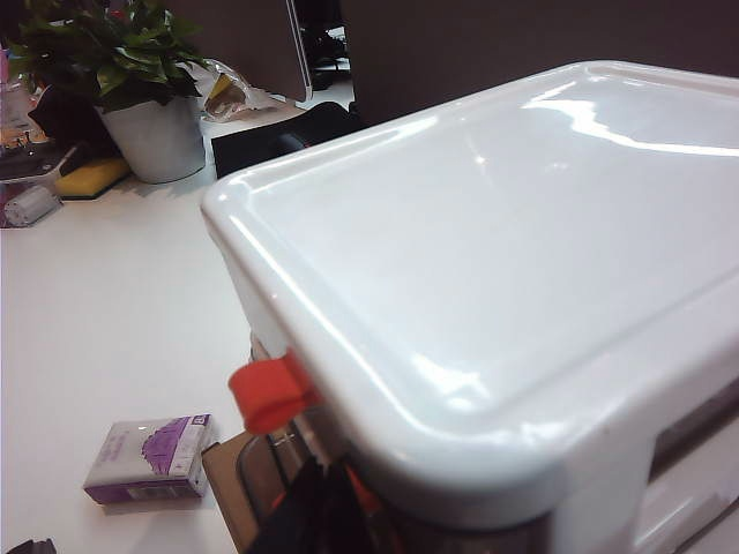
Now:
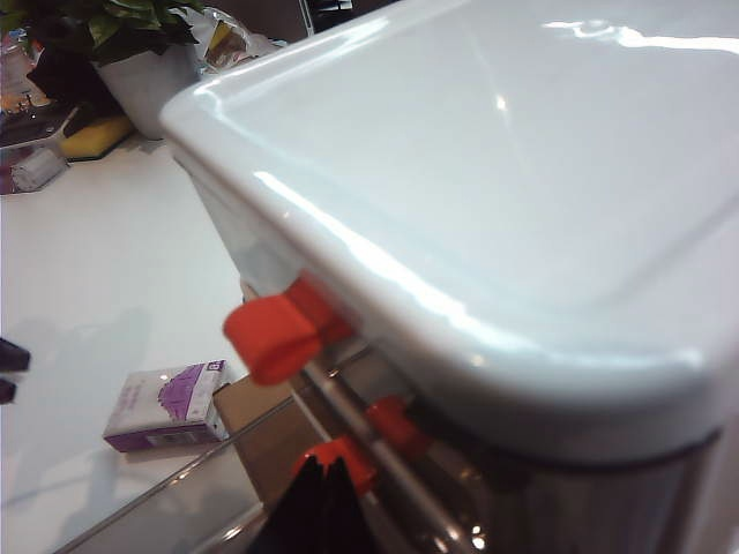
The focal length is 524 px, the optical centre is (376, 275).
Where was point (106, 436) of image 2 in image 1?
[86, 487]
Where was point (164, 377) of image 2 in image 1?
[146, 429]
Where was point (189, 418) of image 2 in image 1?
[172, 472]
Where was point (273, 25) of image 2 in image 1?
[272, 81]
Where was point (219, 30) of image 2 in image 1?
[221, 82]
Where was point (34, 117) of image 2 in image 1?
[31, 153]
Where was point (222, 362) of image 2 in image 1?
[207, 417]
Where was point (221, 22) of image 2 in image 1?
[222, 75]
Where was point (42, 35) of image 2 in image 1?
[50, 80]
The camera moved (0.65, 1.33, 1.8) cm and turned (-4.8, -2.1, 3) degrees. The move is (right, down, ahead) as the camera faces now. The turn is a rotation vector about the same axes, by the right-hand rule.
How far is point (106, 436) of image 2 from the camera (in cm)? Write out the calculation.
Match in image 1: (86, 487)
Lens distortion: small
With the camera's turn undone = (86, 487) rotated by (4.8, 2.1, -3) degrees = (129, 448)
Disparity in x = 129 − 106 = 23 px
Pixels from centre = 129 − 376 = -247 px
Depth = (focal length × move right − pixels from centre × move ahead) ÷ disparity = (524 × 0.65 − (-247) × 1.8) ÷ 23 = (340.6 − (-444.6)) ÷ 23 = 785.2 ÷ 23 = 34.1 cm
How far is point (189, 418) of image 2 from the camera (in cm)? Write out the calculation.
Match in image 1: (172, 472)
Lens distortion: small
With the camera's turn undone = (172, 472) rotated by (4.8, 2.1, -3) degrees = (208, 431)
Disparity in x = 208 − 189 = 19 px
Pixels from centre = 208 − 376 = -168 px
Depth = (focal length × move right − pixels from centre × move ahead) ÷ disparity = (524 × 0.65 − (-168) × 1.8) ÷ 19 = (340.6 − (-302.4)) ÷ 19 = 643 ÷ 19 = 33.8 cm
